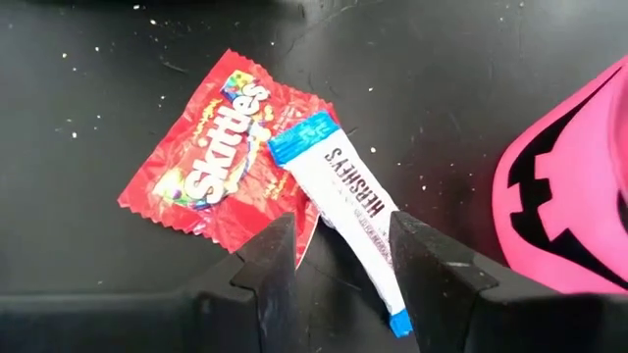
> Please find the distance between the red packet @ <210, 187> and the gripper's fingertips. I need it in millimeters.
roughly 53 mm
